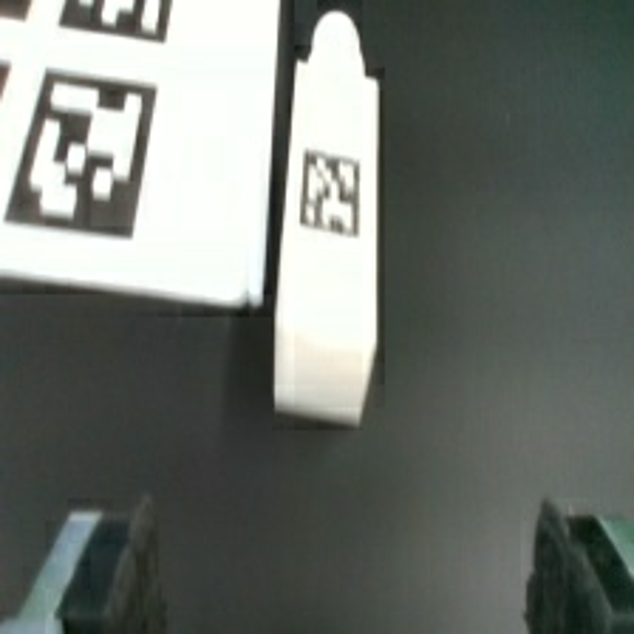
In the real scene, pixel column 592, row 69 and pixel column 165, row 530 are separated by 0.238 m, point to point.
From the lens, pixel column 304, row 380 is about 0.146 m away.
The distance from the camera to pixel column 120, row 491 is 0.142 m.
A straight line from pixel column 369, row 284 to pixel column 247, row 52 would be 0.107 m long.
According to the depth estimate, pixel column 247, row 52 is 0.209 m from the camera.
